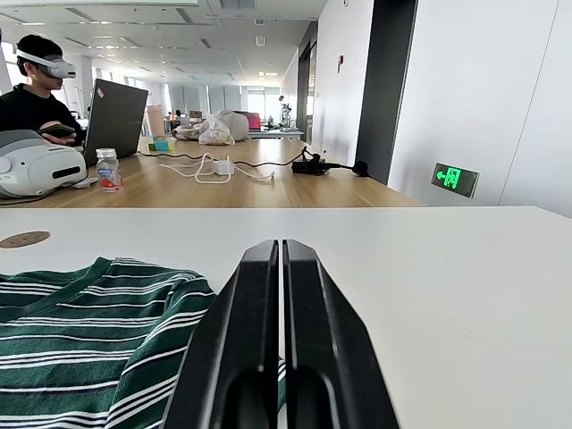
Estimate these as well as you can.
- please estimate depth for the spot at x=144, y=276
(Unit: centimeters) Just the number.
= 24.7
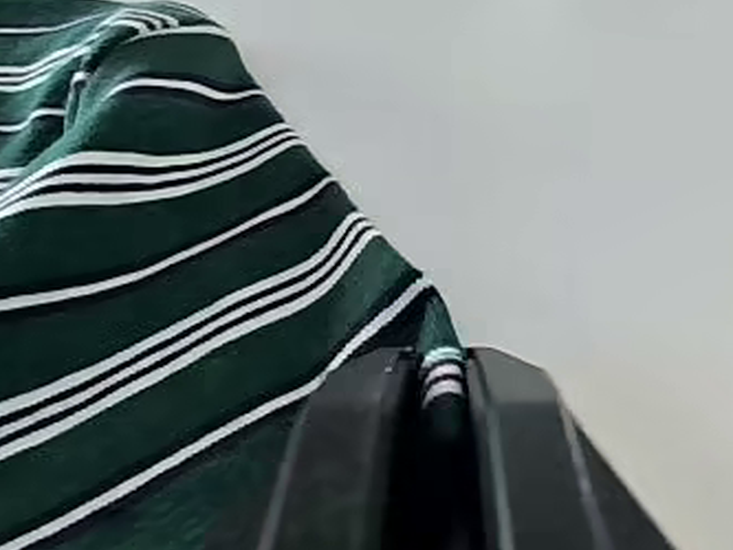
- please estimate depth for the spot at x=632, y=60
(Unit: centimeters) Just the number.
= 15.4
